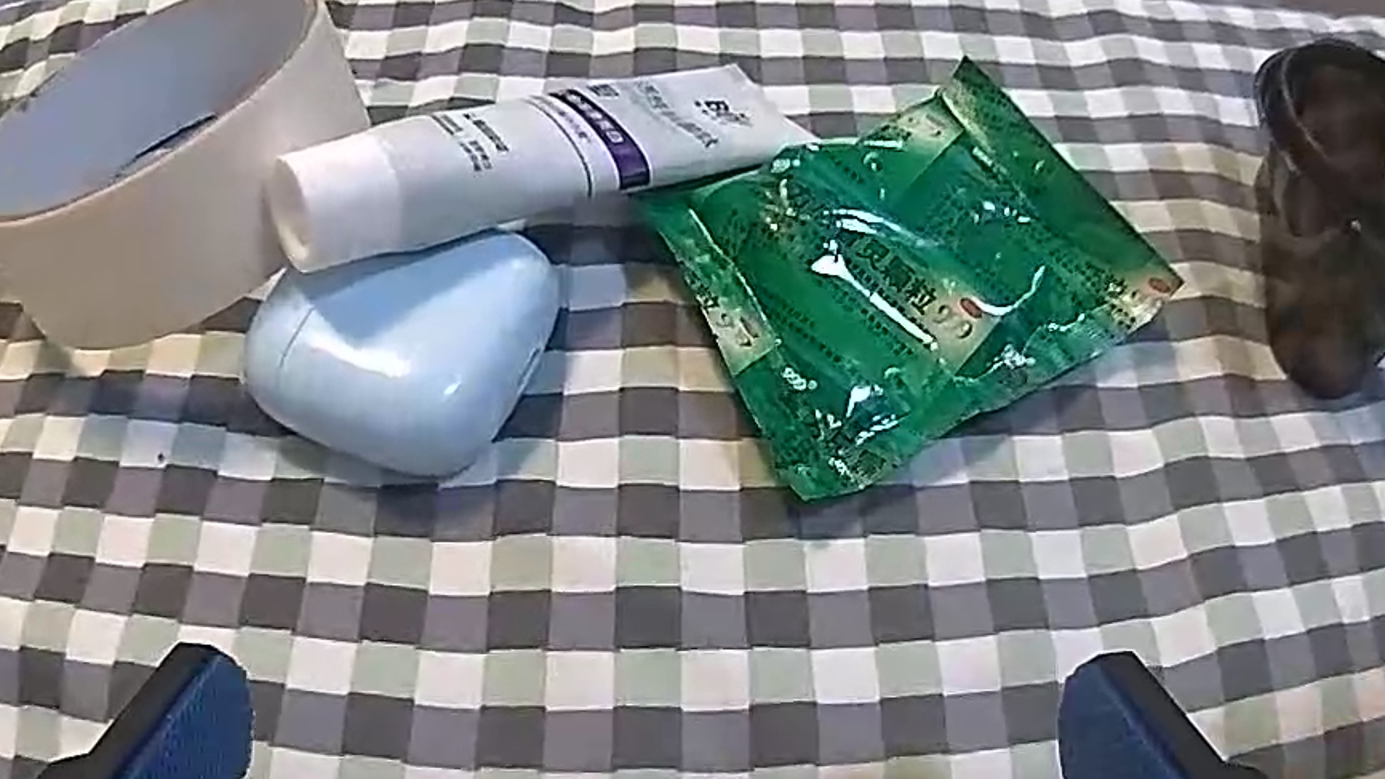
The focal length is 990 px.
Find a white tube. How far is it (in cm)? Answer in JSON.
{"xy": [517, 155], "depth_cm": 16.2}
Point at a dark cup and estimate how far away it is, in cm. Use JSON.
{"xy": [1365, 227], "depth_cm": 14.7}
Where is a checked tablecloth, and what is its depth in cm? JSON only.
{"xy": [629, 723], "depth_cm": 13.8}
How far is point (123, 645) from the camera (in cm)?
14.1
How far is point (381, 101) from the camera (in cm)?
21.4
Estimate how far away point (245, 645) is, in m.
0.142
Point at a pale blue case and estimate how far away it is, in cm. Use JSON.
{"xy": [405, 355], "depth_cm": 15.3}
